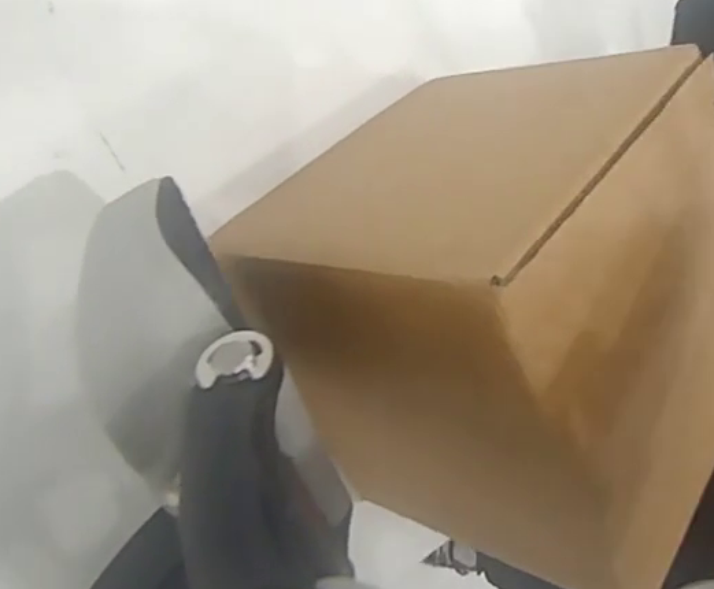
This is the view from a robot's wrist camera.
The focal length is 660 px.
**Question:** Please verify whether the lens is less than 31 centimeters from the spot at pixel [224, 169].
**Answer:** Yes.

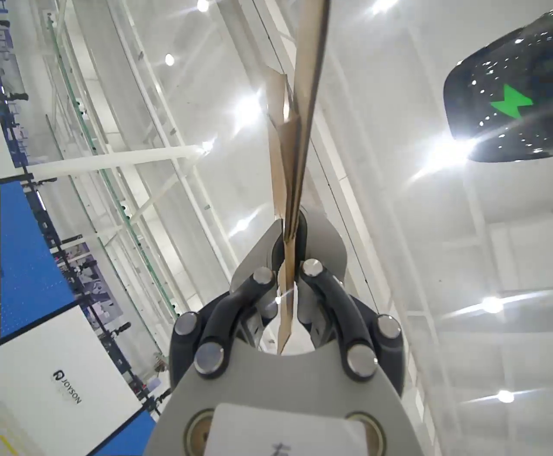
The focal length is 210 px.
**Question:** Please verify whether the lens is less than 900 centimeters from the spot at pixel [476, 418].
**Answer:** Yes.

